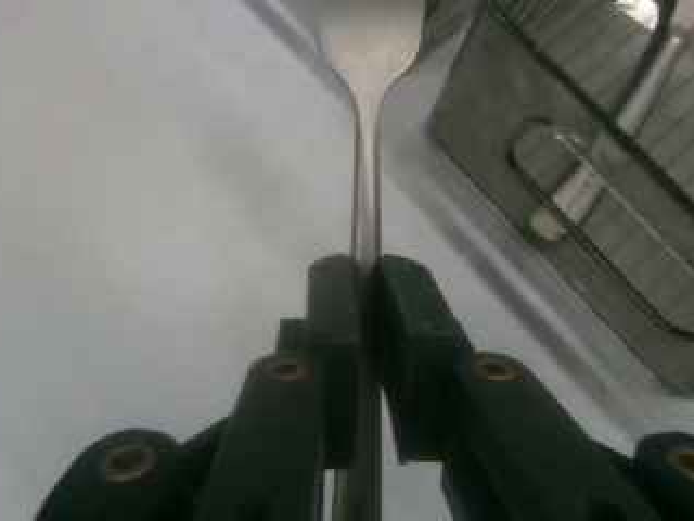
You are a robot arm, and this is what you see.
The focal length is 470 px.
1. Figure out whether point column 614, row 255 or the metal fork near column 367, row 66 is nearer the camera.
The metal fork near column 367, row 66
2. Between point column 506, row 42 and point column 137, row 346, how much farther out is the latter? Report lengths in cm.
Around 4.9 centimeters
3. the depth at point column 146, row 337? Report lengths in cm.
Around 17.7 centimeters
4. Tell which is farther away: point column 623, row 213 or point column 44, row 472.
Point column 623, row 213
5. From this vantage point, how far off is point column 634, row 40? Report lengths in cm.
Around 21.4 centimeters
